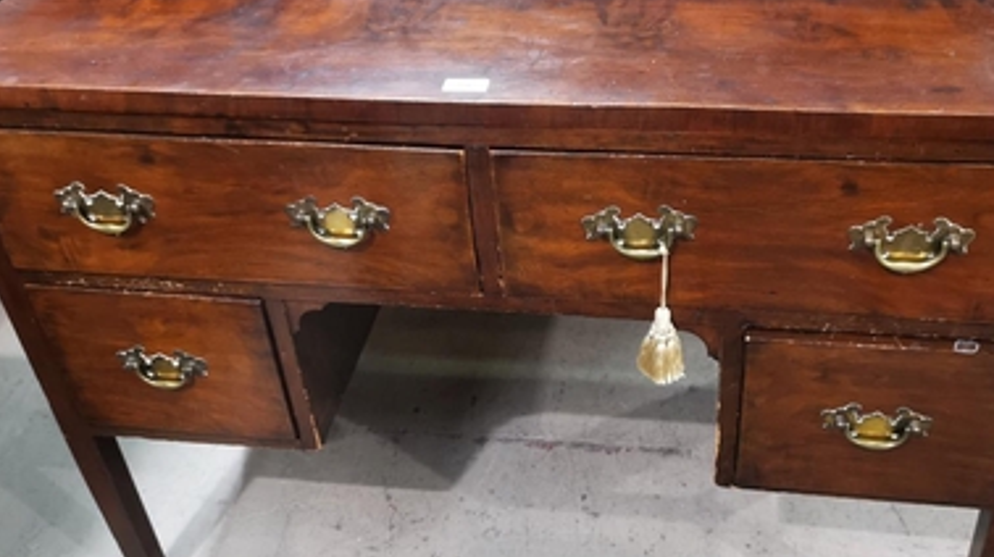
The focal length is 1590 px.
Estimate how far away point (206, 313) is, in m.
1.632
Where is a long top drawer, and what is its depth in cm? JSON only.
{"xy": [227, 211], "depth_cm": 153.2}
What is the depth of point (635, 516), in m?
2.042
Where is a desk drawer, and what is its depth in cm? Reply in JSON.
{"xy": [790, 232], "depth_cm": 144.9}
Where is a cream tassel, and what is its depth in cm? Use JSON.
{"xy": [661, 342], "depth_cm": 150.6}
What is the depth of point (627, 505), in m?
2.059
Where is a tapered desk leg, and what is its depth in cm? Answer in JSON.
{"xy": [38, 353], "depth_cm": 170.3}
